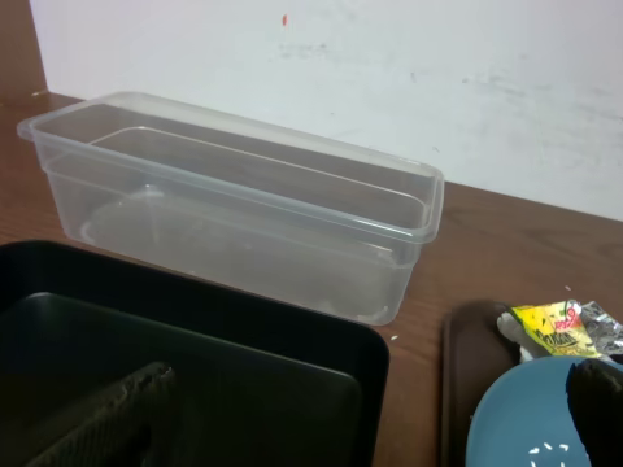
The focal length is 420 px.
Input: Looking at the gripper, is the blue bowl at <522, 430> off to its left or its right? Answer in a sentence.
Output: From the hand's current position, the blue bowl at <522, 430> is to the right.
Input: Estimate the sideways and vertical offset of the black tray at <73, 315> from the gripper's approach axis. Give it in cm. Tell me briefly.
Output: Move the gripper 21cm to the left and 11cm down.
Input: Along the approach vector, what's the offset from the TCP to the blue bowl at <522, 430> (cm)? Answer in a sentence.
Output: Counting only the direction the gripper points, the blue bowl at <522, 430> is ahead of the jaw tips by 10cm.
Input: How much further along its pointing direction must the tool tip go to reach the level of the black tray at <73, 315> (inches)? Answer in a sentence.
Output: The black tray at <73, 315> lies ahead of the gripper tips, along the gripper axis, by 6in.
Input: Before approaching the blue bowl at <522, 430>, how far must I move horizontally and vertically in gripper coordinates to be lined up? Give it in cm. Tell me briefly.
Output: Go 9cm to the right and 14cm down.
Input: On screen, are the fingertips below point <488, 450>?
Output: No.
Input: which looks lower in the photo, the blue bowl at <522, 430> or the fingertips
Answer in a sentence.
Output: The blue bowl at <522, 430> is lower in the photo.
